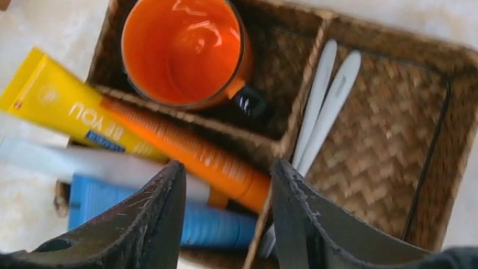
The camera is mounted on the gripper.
<question>Would pulling the yellow-to-orange tube @ column 121, row 132 to the left bring it closer to the centre of the photo?
a. no
b. yes</question>
<answer>a</answer>
<question>If the white tube @ column 61, row 158 were moved halfway toward the orange mug @ column 184, row 46, would it then be right of the orange mug @ column 184, row 46 in the camera's view?
a. no
b. yes</question>
<answer>a</answer>
<question>If the image were mirrored left-to-right, which side would the orange mug @ column 184, row 46 be on relative to the white tube @ column 61, row 158, left or right?
a. right
b. left</question>
<answer>b</answer>
<question>Is the blue tube @ column 93, row 194 in the direction the gripper goes when it moves left in the camera image?
a. no
b. yes</question>
<answer>b</answer>
<question>Scanning the photo from top to bottom, do you reach the yellow-to-orange tube @ column 121, row 132 before the blue tube @ column 93, row 194?
a. no
b. yes</question>
<answer>b</answer>
